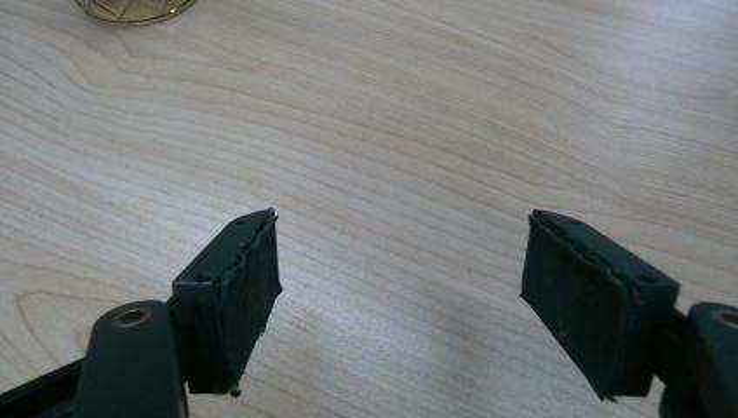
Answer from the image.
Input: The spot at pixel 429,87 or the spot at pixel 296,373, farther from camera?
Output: The spot at pixel 429,87.
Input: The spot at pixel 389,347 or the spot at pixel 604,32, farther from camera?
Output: The spot at pixel 604,32.
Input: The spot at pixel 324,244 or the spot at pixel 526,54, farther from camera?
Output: The spot at pixel 526,54.
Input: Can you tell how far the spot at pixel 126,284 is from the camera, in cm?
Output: 13.6 centimetres.
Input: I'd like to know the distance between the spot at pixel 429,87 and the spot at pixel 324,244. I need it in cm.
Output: 9.7 centimetres.
